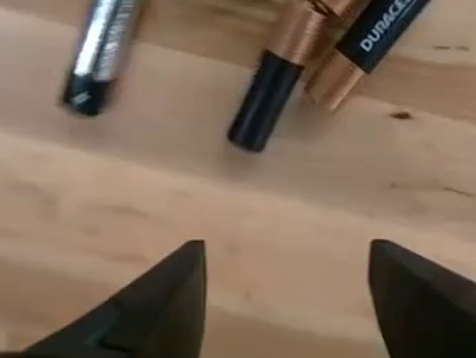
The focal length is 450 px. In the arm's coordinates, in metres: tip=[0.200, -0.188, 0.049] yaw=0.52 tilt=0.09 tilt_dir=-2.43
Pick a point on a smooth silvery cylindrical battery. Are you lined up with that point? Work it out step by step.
Smooth silvery cylindrical battery: pixel (105, 41)
Spot straight below the gripper: (295, 171)
Gap right in the picture ≈ -0.060 m
Gap up in the picture ≈ 0.046 m
Picture right, in the arm's axes = (cos(yaw), sin(yaw)) = (cos(0.52), sin(0.52)) = (0.868, 0.497)
Picture up, in the arm's axes = (-sin(yaw), cos(yaw)) = (-0.497, 0.868)
Move = gap right · picture right + gap up · picture up = -0.060 · (0.868, 0.497) + 0.046 · (-0.497, 0.868) = (-0.075, 0.010) m
Target = tip + move = (0.200, -0.188) + (-0.075, 0.010) = (0.125, -0.178) m
Distance to move = √((-0.075)² + 0.010²) = 0.076 m
Lined up (within 0.02 m)? 0.076 ≥ 0.02, so no
